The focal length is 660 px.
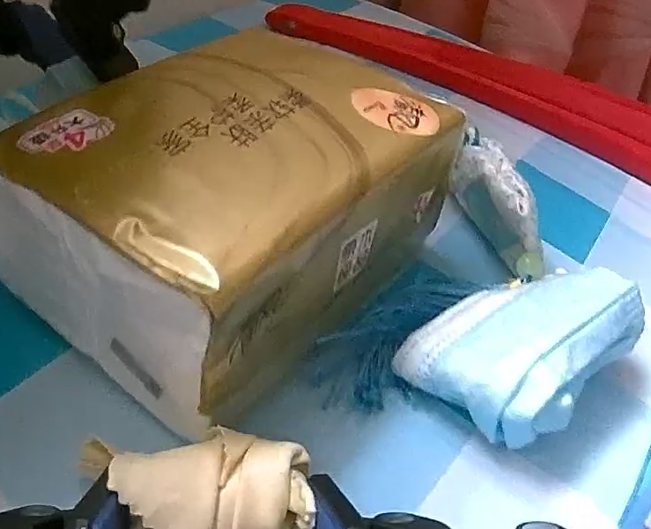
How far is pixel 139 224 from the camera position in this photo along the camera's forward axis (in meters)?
0.149

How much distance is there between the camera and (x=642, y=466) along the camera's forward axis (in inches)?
7.79

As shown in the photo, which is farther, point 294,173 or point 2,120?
point 2,120

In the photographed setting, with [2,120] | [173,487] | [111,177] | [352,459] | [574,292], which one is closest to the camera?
[173,487]

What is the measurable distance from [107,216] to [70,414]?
0.063 meters

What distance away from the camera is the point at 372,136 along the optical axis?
0.194 m

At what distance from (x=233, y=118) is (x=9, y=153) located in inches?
2.55

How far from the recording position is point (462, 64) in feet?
1.236

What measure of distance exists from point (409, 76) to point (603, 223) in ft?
0.488

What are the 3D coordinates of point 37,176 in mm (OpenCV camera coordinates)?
(-74, -24, 158)

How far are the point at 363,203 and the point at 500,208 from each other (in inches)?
3.03

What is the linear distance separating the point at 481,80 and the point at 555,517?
10.37 inches

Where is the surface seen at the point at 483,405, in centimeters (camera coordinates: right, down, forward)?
(4.6, 3.9, 18.1)

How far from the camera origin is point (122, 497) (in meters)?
0.116

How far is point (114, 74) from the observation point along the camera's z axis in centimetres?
22.0

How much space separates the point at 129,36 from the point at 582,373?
1.016ft

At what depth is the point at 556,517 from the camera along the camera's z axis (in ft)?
0.583

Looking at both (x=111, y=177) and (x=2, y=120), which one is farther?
(x=2, y=120)

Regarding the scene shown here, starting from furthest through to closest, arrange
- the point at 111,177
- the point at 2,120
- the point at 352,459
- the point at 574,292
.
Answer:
the point at 2,120
the point at 574,292
the point at 352,459
the point at 111,177

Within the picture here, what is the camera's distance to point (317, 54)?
9.23 inches

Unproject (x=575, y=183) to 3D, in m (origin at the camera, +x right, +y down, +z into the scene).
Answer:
(0.132, -0.044, 0.327)

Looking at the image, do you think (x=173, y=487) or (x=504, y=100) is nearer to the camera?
(x=173, y=487)

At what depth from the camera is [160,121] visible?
0.182 meters
